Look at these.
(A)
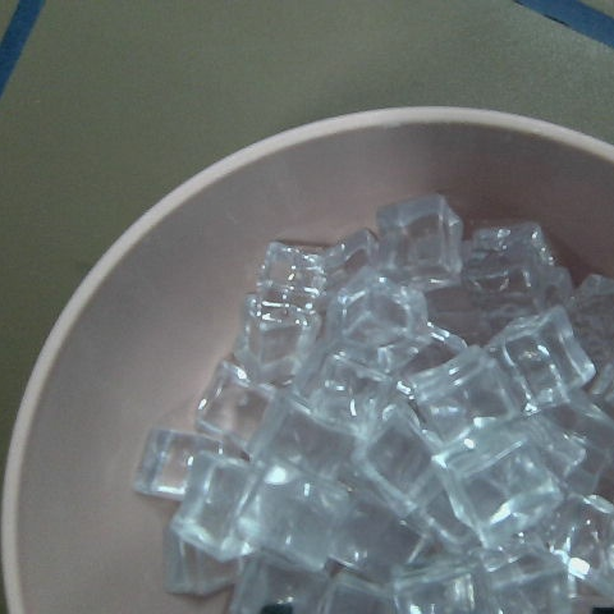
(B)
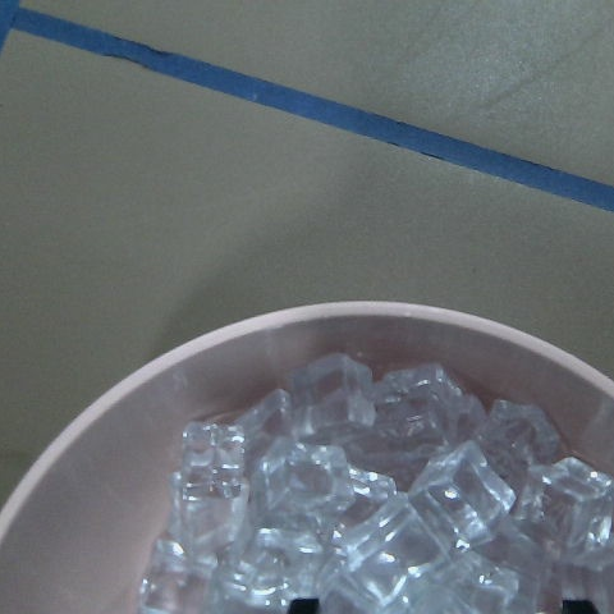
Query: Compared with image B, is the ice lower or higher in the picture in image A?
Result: higher
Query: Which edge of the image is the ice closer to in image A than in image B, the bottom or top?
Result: top
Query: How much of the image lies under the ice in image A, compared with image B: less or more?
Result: more
